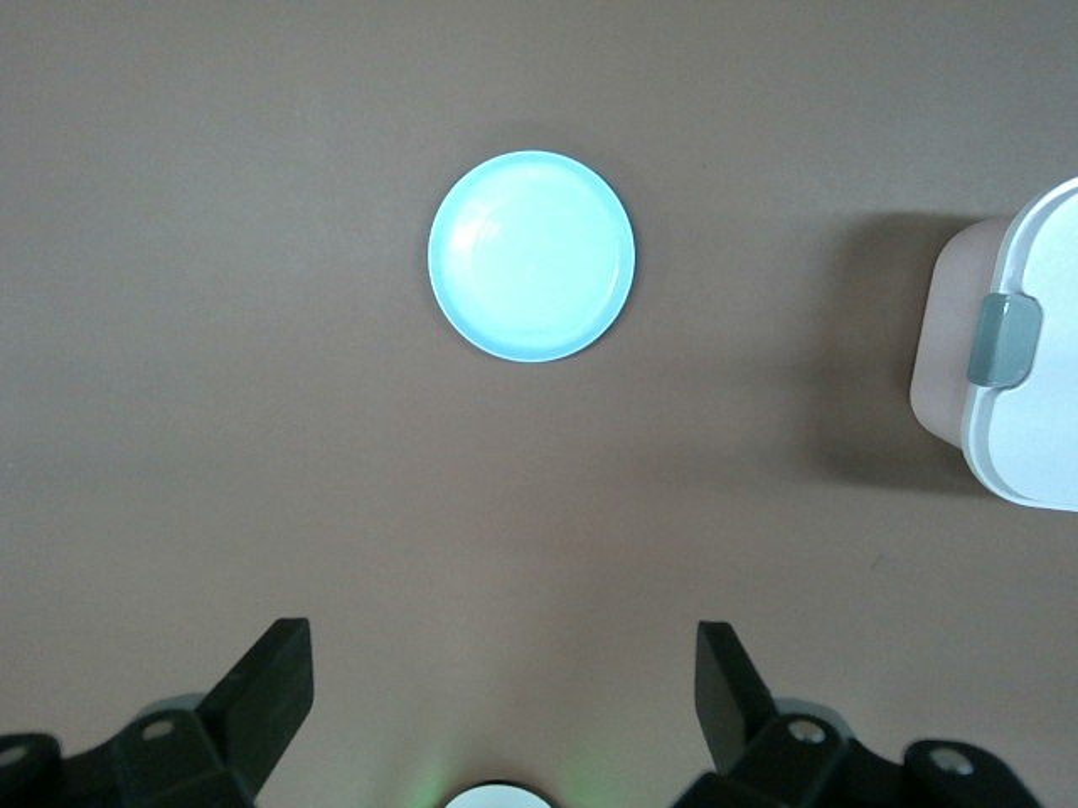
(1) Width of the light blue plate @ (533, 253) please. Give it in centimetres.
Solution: 18.5cm
